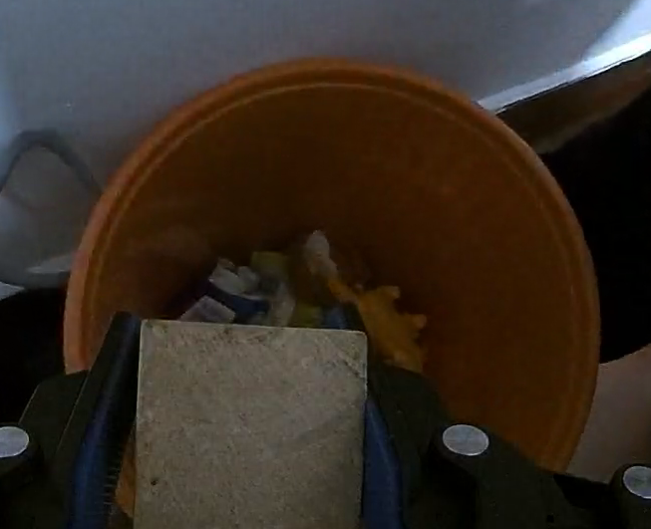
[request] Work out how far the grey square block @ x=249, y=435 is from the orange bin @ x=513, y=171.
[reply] 238 millimetres
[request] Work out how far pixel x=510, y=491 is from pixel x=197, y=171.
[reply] 245 millimetres
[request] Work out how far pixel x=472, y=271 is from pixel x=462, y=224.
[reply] 32 millimetres
